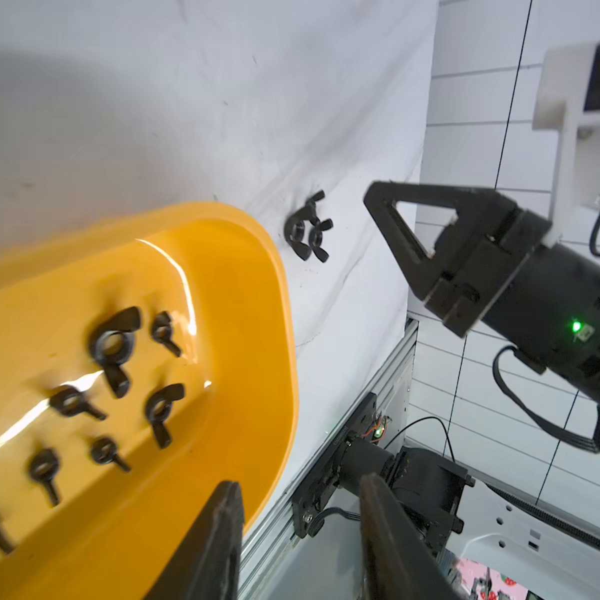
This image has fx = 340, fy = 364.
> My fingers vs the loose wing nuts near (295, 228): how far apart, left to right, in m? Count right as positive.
+0.007
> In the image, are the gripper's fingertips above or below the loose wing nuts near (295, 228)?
below
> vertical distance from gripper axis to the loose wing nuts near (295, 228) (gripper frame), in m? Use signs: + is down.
-0.014
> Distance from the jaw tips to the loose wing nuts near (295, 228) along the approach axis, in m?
0.200
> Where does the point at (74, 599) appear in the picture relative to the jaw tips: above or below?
below
